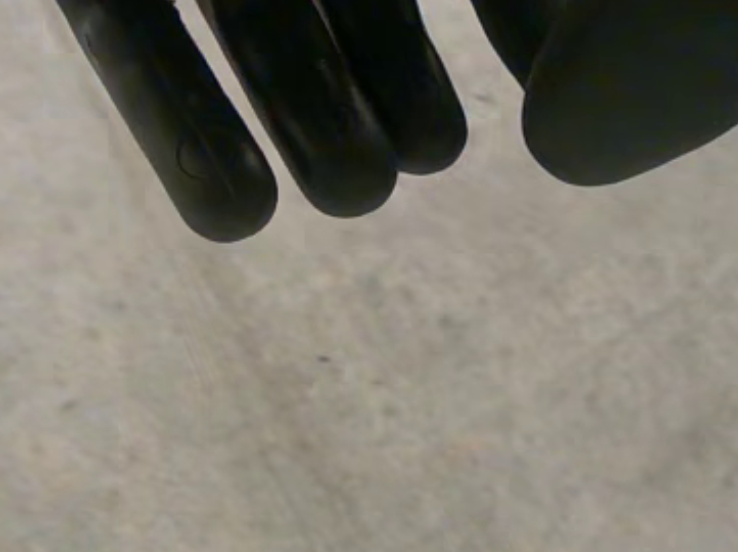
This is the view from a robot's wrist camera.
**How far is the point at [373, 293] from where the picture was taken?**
About 0.788 m

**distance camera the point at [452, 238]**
About 0.823 m

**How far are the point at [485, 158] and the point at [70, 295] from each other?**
About 0.430 m

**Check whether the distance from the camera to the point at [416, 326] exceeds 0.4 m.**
Yes

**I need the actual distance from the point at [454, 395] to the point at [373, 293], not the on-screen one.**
About 0.128 m

